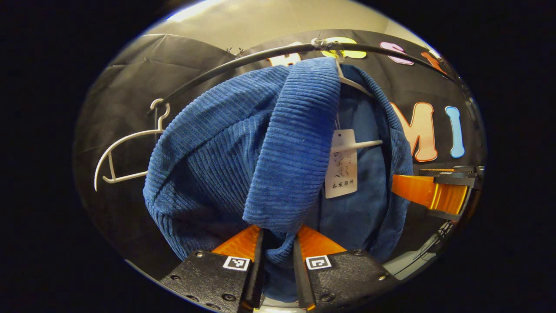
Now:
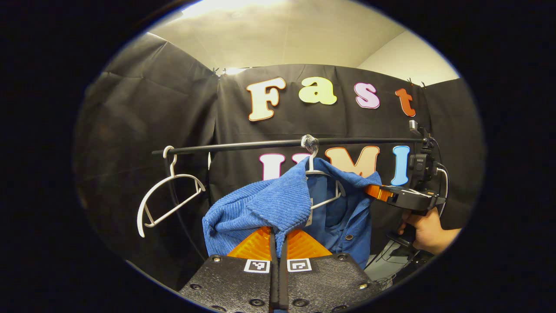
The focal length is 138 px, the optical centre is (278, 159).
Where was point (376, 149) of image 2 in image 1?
[429, 107]
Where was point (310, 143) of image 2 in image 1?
[328, 44]
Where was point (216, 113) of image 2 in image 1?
hidden
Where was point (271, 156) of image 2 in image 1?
hidden
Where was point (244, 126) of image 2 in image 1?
hidden
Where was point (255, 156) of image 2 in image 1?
hidden
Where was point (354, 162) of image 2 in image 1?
[409, 122]
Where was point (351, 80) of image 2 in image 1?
[374, 39]
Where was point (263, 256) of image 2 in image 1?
on the gripper
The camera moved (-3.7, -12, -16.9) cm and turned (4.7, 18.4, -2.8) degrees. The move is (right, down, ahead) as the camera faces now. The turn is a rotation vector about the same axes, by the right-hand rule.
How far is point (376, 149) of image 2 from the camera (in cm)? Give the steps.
In image 1: (429, 107)
Lens distortion: too large to triangulate
Depth ~ 62.8 cm
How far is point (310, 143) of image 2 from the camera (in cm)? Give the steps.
In image 1: (328, 44)
Lens distortion: too large to triangulate
Depth ~ 30.4 cm
